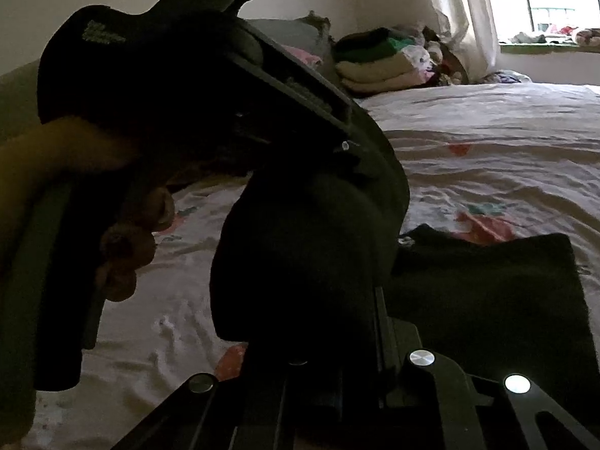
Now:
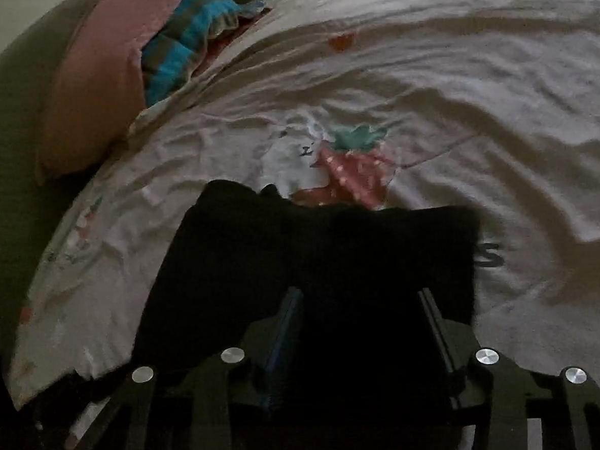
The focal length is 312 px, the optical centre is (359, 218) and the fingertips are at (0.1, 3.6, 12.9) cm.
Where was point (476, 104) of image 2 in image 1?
[564, 198]
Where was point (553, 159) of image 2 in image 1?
out of view
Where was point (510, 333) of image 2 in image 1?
out of view
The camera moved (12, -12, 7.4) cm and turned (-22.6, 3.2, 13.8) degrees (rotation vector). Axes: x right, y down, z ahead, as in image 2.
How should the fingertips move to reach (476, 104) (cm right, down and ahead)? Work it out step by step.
Match in image 1: (564, 198)
Lens distortion: too large to triangulate
Depth ≈ 22.6 cm
Right of the camera ≈ 9.4 cm
Down from the camera ≈ -9.2 cm
Offset = (right, down, depth) − fingertips = (9.4, -9.2, 22.6) − (0.1, 3.6, 12.9) = (9.3, -12.8, 9.7) cm
Between the fingers? no
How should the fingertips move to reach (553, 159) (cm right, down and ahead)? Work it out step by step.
Match in image 1: out of view, so can't triangulate
Depth ≈ 17.6 cm
Right of the camera ≈ 12.9 cm
Down from the camera ≈ -4.0 cm
Offset = (right, down, depth) − fingertips = (12.9, -4.0, 17.6) − (0.1, 3.6, 12.9) = (12.8, -7.6, 4.7) cm
Between the fingers? no
